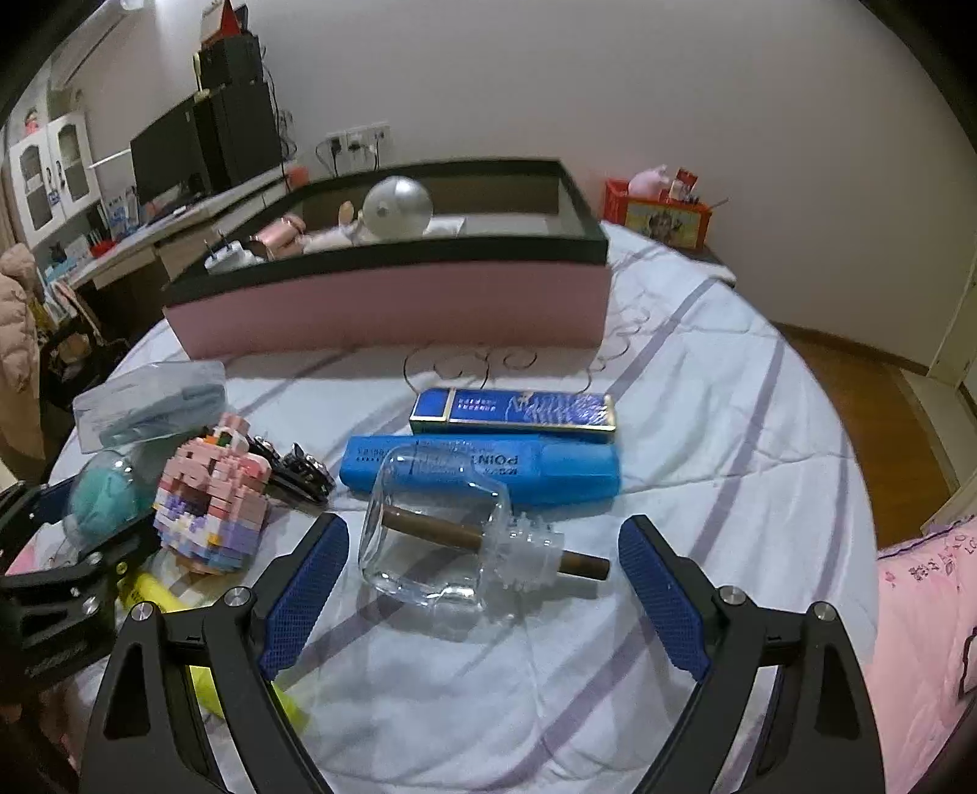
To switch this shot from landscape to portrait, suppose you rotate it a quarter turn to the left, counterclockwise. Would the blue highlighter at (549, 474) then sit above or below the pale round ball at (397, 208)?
above

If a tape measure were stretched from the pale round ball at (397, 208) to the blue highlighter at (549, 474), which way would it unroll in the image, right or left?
right

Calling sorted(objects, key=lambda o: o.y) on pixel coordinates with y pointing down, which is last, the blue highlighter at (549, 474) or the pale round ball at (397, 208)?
the blue highlighter

